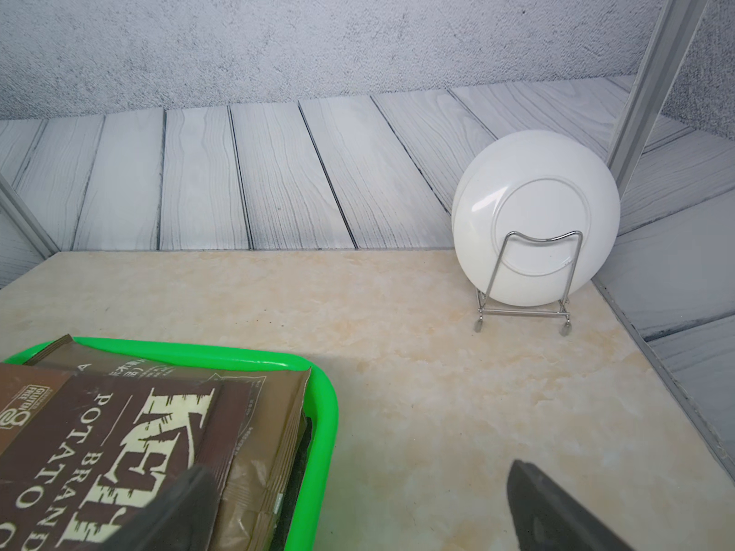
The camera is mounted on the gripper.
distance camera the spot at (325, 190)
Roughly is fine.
23 inches
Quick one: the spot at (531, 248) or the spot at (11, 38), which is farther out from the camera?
the spot at (11, 38)
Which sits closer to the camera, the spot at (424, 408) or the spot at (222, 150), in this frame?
the spot at (424, 408)
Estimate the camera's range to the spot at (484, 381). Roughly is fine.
14 inches
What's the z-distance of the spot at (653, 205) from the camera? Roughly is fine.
20 inches
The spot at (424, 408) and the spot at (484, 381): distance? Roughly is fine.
3 inches
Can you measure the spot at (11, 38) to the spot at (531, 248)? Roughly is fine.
34 inches
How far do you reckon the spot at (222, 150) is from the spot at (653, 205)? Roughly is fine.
29 inches
